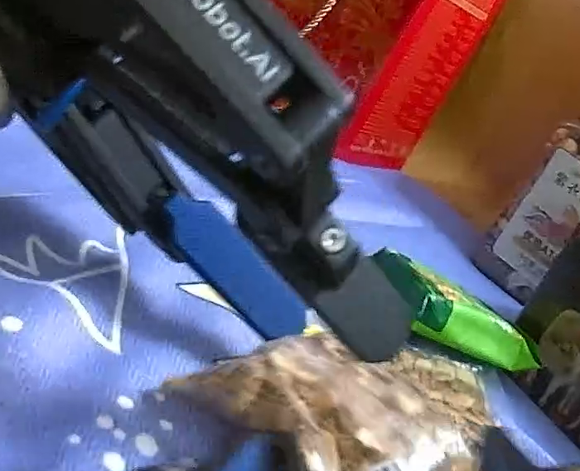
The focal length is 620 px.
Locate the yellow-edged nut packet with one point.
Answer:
(384, 441)

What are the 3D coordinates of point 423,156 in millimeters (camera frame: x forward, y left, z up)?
(572, -125, 77)

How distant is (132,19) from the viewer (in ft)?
0.309

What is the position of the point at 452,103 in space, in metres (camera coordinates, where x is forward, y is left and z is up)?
(0.557, -0.150, 0.127)

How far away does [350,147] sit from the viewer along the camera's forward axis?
1.588 feet

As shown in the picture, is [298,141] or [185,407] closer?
[298,141]

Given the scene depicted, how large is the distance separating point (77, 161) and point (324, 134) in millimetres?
107

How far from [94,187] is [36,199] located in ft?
0.202

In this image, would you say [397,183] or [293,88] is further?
[397,183]

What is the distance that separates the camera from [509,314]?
0.368 meters

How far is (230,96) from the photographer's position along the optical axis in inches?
3.70

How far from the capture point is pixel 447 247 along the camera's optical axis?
1.360 ft

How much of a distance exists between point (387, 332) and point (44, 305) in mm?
109

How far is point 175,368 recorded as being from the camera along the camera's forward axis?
0.618 ft

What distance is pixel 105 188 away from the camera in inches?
7.25

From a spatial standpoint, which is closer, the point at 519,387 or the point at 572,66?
the point at 519,387

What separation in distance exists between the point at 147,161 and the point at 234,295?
0.050 metres

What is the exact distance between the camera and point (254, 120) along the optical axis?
0.095 m
